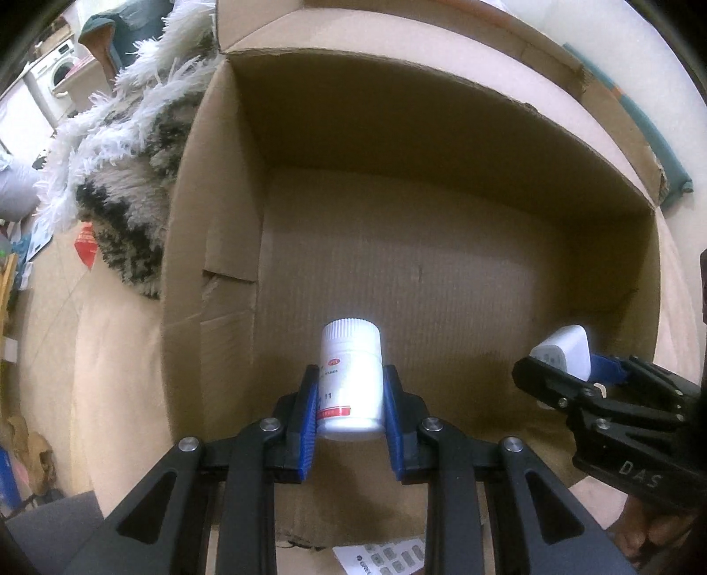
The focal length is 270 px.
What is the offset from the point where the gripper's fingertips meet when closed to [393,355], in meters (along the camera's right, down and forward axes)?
(0.028, 0.002, 0.046)

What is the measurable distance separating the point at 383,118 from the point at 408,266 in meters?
0.098

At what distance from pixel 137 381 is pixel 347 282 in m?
0.176

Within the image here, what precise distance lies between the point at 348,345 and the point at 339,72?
0.107m

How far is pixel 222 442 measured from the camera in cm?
7.3

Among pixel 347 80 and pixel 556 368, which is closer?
pixel 347 80

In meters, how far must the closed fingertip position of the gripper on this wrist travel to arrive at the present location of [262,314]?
0.072

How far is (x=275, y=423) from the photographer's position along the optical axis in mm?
79

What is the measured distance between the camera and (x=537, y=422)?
7.21 inches

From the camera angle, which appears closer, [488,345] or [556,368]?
[556,368]

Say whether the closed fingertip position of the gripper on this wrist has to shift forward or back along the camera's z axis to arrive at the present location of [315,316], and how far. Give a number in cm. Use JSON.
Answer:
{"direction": "forward", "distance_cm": 4.1}

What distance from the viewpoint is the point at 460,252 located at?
18.1 cm

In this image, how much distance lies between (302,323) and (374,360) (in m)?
0.075

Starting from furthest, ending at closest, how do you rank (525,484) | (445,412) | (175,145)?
(445,412) → (175,145) → (525,484)

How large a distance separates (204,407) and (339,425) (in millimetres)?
53

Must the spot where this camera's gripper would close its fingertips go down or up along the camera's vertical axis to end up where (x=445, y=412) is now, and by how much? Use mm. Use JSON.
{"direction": "down", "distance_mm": 47}

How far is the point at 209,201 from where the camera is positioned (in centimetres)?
8.4

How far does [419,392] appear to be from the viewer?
0.584 ft

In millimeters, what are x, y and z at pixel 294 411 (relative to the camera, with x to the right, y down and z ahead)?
(-19, 38, 86)

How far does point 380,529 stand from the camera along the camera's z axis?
5.66 inches

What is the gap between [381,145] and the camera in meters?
0.130

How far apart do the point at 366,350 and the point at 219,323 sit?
6.4 cm

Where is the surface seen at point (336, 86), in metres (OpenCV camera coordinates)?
(-0.006, -0.085, 0.083)

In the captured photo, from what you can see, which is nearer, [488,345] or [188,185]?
[188,185]

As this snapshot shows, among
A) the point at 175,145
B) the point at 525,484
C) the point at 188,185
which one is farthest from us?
the point at 175,145

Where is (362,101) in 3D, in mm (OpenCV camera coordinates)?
(5, -84, 93)

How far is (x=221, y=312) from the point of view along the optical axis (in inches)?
4.32
